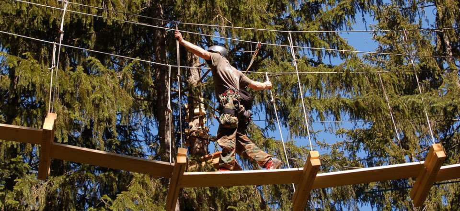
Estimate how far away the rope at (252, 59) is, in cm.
882.8
